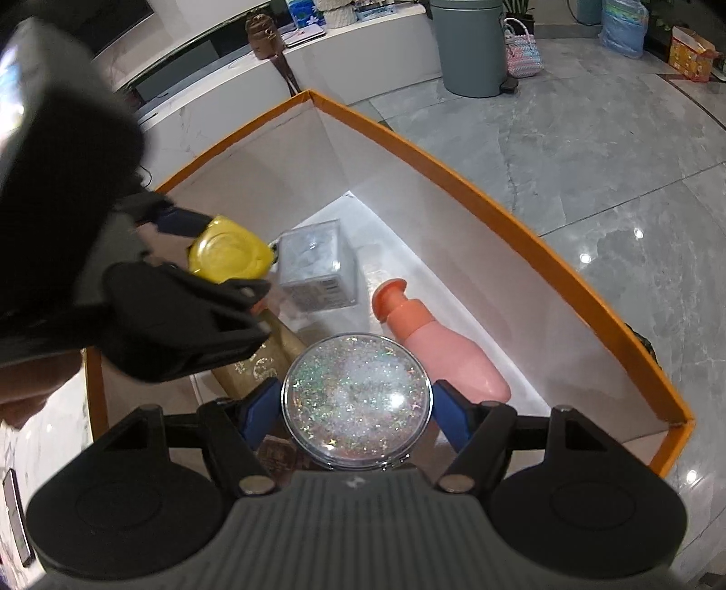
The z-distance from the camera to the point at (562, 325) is 123 millimeters.
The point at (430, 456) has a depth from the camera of 185 millimeters.
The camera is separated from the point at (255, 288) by 179 millimeters.
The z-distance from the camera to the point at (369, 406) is 127 millimeters.
